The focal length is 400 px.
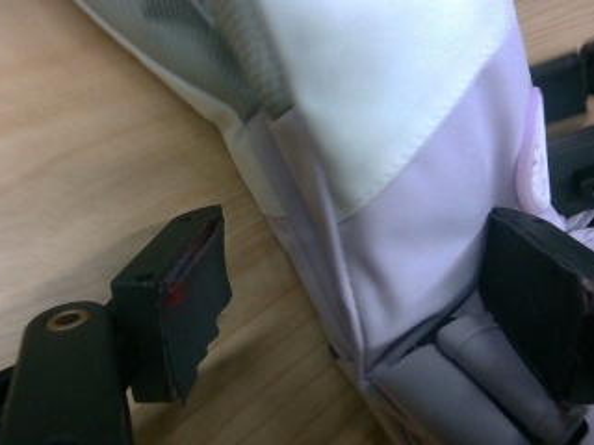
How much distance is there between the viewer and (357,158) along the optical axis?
0.076 meters

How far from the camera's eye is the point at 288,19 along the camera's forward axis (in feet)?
0.244

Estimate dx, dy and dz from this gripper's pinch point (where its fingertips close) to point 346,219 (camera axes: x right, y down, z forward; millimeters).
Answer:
(-6, -8, -35)

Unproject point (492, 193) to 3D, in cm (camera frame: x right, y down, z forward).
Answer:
(4.5, -0.7, 8.9)

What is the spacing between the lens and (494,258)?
87 millimetres

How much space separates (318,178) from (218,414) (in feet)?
0.202

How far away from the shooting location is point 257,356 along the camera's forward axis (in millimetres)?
104

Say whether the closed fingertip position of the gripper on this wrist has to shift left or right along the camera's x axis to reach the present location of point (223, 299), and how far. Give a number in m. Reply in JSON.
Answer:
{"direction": "left", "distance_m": 0.033}

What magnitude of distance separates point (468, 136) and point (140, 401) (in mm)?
79

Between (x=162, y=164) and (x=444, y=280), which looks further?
(x=162, y=164)

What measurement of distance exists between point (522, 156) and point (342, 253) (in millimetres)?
47

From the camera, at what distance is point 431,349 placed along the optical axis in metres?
0.085

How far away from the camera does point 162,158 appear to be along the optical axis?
117 mm

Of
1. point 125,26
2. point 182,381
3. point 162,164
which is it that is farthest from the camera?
point 162,164

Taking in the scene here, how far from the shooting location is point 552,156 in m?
0.091

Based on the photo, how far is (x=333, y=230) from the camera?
79 millimetres

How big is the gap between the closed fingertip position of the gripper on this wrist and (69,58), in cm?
9.8

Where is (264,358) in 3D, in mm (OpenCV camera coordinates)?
(-8, 35, 105)

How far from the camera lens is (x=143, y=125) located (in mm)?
119

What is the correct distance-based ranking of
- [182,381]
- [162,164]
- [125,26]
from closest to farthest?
[182,381] → [125,26] → [162,164]

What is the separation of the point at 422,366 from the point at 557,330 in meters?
0.027

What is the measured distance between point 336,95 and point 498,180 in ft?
0.141

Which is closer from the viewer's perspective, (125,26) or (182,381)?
(182,381)

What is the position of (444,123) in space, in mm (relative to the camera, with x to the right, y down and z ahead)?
(29, -20, 78)

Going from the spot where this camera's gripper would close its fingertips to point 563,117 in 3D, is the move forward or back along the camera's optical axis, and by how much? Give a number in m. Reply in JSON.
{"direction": "forward", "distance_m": 0.030}

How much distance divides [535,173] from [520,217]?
13mm

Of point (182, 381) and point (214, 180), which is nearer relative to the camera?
point (182, 381)
